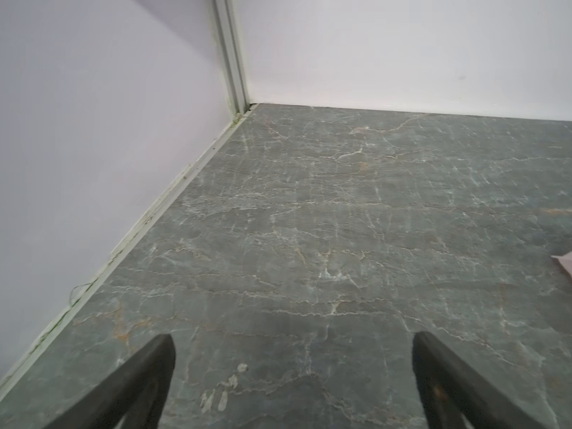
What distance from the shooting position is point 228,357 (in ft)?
0.59

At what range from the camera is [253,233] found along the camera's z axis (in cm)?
25.6

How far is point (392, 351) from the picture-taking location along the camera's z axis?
6.79 inches

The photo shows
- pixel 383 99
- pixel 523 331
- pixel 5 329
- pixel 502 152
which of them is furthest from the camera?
pixel 383 99

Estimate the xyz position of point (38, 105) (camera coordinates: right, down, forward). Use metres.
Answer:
(-0.231, -0.095, 0.222)

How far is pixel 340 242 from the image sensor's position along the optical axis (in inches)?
9.37

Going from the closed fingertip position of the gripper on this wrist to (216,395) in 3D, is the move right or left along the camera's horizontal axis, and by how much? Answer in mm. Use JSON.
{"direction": "left", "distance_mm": 47}

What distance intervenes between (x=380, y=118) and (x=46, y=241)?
455 mm

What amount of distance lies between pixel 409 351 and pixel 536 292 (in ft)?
0.38

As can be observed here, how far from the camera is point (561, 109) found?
35.5 cm

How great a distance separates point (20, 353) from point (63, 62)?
0.27 metres

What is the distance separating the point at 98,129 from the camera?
0.893ft

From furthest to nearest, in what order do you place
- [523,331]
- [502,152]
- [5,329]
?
[502,152] → [5,329] → [523,331]

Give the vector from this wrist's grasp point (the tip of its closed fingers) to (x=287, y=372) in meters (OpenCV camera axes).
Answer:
(0.001, 0.055, 0.074)

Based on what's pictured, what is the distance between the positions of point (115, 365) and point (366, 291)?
20.4 centimetres

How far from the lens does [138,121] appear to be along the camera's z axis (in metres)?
0.32

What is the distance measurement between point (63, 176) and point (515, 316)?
423 mm

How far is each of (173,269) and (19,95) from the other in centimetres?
19.6

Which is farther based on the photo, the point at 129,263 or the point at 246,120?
the point at 246,120

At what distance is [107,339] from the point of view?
19.7 cm

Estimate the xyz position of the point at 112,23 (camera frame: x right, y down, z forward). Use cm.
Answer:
(-19.4, -20.1, 26.6)

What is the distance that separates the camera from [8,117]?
20.6 cm

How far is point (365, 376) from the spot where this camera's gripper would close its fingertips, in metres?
0.10

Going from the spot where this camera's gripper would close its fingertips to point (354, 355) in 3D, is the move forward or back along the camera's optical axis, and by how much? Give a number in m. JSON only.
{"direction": "forward", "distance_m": 0.077}

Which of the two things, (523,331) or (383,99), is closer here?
(523,331)

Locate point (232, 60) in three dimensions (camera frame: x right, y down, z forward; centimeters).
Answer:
(-9.8, -26.5, 43.7)
